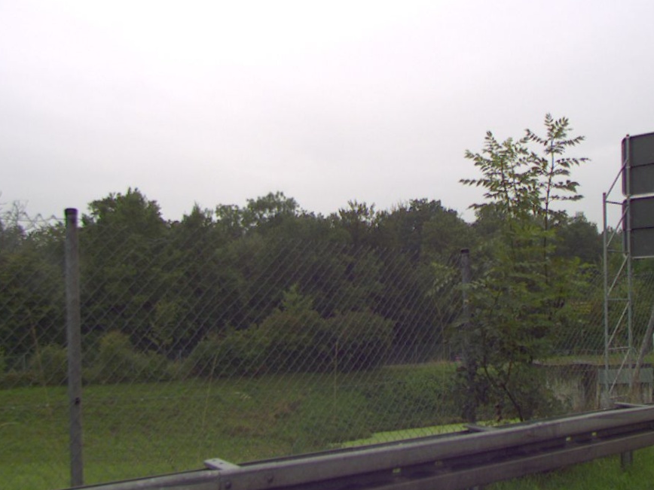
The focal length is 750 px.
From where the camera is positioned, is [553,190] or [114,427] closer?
[553,190]

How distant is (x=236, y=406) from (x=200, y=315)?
2194cm

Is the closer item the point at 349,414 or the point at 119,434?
the point at 119,434

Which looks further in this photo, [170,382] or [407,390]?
[407,390]

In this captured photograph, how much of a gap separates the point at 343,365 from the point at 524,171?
155 ft

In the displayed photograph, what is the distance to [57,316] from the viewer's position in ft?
195

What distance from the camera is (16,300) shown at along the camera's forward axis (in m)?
57.7

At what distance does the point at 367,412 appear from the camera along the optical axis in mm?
47581

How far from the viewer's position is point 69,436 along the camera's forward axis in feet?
121

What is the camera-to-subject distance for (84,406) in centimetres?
3953

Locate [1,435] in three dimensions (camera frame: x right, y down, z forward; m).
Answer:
(-15.59, 8.79, 35.38)

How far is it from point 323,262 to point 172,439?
116 feet

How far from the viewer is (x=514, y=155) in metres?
5.94

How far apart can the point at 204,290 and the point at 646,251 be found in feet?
171

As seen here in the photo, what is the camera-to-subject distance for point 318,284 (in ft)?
247

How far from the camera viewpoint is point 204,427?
135ft

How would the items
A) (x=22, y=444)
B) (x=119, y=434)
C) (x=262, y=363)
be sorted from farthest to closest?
(x=262, y=363)
(x=119, y=434)
(x=22, y=444)

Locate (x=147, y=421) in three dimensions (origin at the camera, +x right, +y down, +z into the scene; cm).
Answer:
(-973, 924, 4007)

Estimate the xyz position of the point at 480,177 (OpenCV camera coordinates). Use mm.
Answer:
(1217, -512, 5980)

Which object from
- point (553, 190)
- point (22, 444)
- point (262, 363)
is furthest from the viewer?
point (262, 363)

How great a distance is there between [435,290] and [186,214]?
206ft

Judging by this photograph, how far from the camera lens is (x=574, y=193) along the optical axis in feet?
18.7

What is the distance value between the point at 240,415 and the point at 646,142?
3151cm
